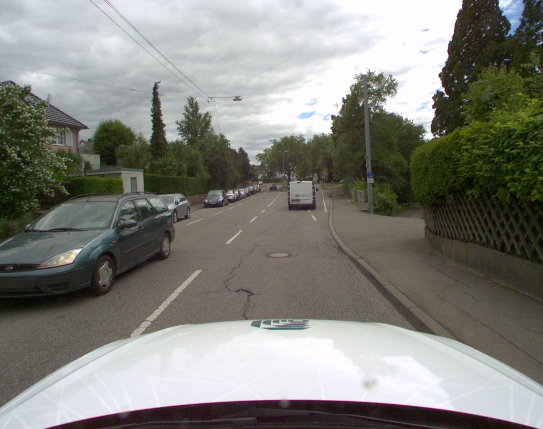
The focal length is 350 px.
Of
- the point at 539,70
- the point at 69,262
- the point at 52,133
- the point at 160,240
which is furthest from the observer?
the point at 52,133

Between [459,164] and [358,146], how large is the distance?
105 ft

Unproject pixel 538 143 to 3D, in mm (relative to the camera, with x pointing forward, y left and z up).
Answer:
(3682, -2842, 747)

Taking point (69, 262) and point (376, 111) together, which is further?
point (376, 111)

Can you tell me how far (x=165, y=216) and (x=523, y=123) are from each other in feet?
22.2

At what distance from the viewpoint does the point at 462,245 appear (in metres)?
5.76

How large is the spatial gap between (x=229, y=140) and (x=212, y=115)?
610cm

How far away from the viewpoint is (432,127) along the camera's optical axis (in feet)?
155

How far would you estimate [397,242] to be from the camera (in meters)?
8.40

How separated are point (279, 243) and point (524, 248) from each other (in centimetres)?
578

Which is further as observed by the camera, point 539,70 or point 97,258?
point 539,70

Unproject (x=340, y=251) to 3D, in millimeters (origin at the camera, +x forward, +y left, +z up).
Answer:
(8301, -1611, -818)

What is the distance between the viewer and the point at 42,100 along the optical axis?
38.7ft

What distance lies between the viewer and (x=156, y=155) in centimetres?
3419

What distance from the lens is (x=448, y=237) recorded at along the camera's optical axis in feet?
20.9

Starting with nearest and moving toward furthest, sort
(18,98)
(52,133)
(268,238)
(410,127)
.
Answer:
(268,238) → (18,98) → (52,133) → (410,127)

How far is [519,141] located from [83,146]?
4010cm

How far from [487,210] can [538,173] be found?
1.46 m

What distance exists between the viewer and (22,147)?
11740 millimetres

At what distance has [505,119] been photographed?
4.16 m

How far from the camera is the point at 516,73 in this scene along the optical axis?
6132 mm

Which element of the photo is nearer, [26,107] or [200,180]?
[26,107]

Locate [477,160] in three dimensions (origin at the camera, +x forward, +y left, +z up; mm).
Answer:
(4783, -2829, 734)
